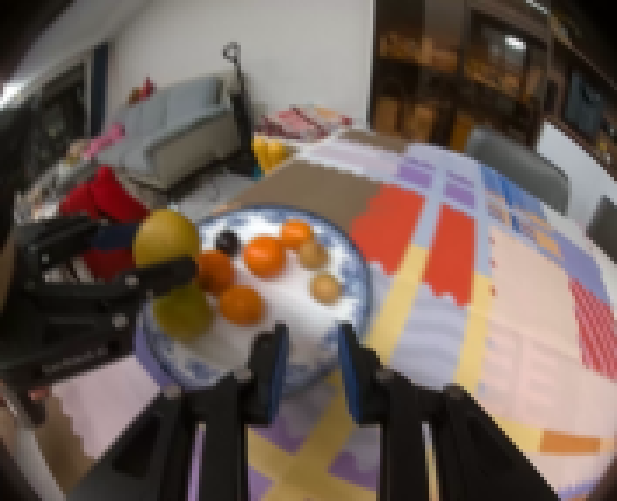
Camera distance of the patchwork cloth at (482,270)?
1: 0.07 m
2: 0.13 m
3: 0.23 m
3: 0.23 m
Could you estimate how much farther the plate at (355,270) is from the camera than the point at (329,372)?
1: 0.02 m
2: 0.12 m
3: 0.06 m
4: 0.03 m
3: 0.06 m
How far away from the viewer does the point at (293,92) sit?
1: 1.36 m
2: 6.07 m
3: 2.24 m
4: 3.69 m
1: 1.36 m
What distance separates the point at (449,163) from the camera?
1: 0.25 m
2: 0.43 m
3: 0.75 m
2: 0.43 m
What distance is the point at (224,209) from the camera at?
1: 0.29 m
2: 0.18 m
1: 0.29 m
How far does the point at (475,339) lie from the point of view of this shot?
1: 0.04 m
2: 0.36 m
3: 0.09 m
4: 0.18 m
4: 0.18 m
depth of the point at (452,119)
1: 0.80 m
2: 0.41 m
1: 0.80 m
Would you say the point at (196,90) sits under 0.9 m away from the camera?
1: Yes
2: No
2: No
